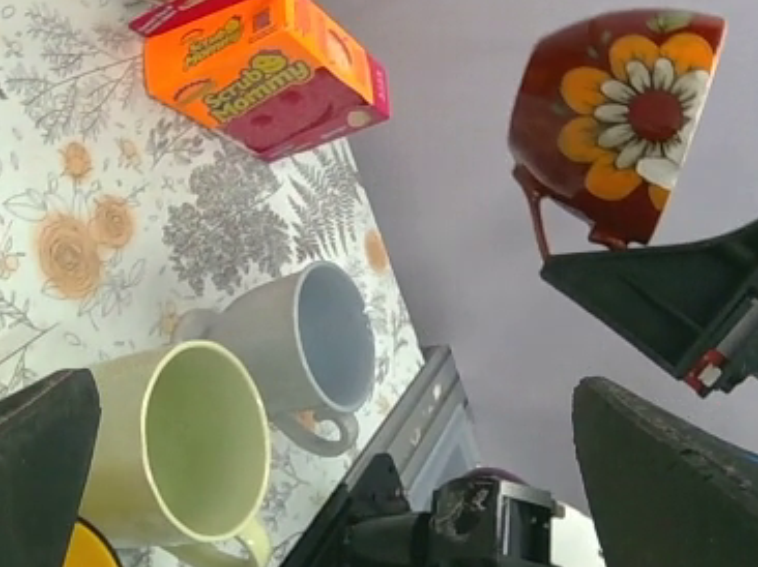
The handle @ (224, 565) closer than 60 cm to the fingertips?

yep

How far is the orange box @ (247, 58) from the end effector fingertips? A rough figure will do.

37 cm in a straight line.

Measured only along the gripper's pointing direction, how far away from the fingertips is the mug @ (179, 472)? A rough figure will do.

The mug @ (179, 472) is 10 cm ahead.

How far do I need to slide sideways to line up with the mug @ (179, 472)? A rough figure will do.

Probably 8 cm to the left.

